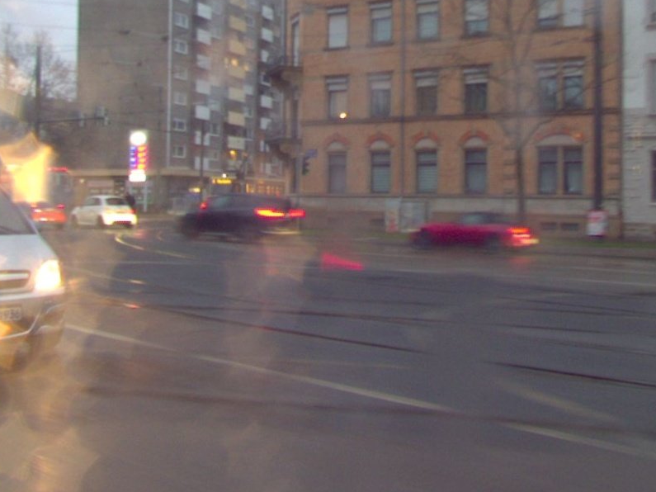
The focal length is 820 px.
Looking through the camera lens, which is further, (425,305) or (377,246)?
(377,246)

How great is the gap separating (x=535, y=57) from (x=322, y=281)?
76.1 ft

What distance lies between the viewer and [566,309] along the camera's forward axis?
11329 mm

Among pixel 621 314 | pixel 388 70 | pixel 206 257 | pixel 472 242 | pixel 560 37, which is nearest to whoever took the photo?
pixel 621 314

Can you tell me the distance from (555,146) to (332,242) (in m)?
10.4

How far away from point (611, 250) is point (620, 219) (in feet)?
21.7

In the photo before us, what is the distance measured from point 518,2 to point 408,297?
2606 cm

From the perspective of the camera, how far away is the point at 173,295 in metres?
12.4

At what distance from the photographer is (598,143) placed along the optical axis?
33.7 m

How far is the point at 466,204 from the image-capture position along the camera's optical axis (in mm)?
36598

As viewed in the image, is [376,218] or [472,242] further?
[376,218]

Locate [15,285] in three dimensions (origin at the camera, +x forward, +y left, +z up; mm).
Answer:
(7510, 2838, -342)

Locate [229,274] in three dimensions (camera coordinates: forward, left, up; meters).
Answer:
(16.02, 1.90, -0.53)

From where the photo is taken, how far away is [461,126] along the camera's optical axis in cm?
3659

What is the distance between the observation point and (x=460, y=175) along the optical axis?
120ft

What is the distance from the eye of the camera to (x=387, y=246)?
2900 cm

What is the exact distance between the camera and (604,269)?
95.7 ft

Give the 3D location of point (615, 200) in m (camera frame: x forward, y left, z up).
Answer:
(33.41, -11.65, 1.82)

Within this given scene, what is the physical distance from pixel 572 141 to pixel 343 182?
36.9 ft

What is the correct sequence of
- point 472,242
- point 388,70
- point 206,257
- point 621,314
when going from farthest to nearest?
point 388,70 > point 472,242 > point 206,257 > point 621,314

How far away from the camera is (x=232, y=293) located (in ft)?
41.5

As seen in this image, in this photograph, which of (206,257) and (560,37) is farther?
(560,37)

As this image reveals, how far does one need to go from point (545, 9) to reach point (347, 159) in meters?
11.3
